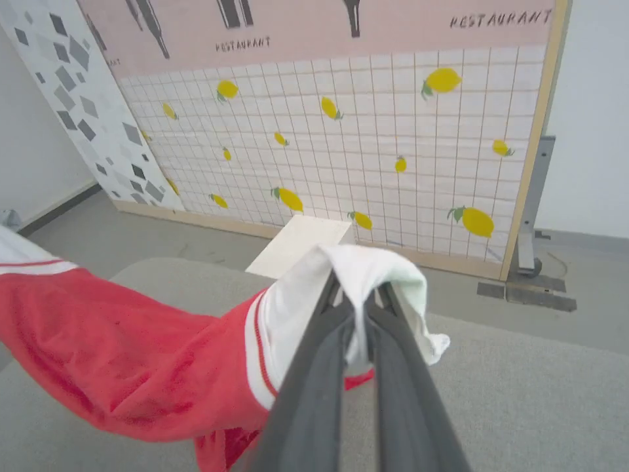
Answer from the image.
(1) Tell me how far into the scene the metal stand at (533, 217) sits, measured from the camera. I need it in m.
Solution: 0.910
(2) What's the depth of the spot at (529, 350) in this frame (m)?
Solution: 0.387
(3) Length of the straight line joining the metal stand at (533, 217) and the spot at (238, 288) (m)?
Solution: 0.867
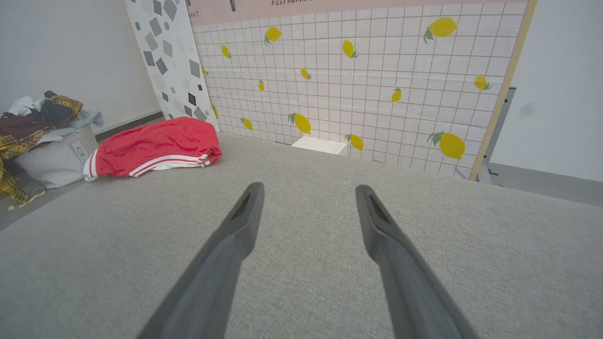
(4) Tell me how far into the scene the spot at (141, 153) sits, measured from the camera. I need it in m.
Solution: 0.447
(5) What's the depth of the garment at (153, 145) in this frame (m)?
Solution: 0.457
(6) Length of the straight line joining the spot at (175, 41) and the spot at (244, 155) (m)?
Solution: 1.103
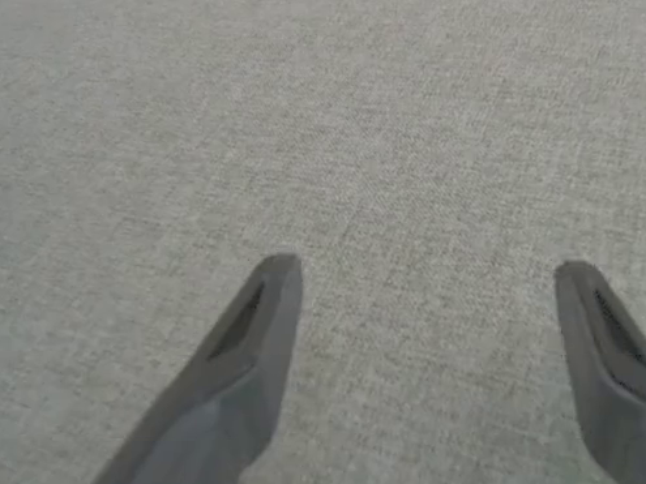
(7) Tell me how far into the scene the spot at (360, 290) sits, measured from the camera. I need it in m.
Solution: 0.135
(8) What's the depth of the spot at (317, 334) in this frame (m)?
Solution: 0.131
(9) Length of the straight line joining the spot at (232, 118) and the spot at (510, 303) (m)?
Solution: 0.104
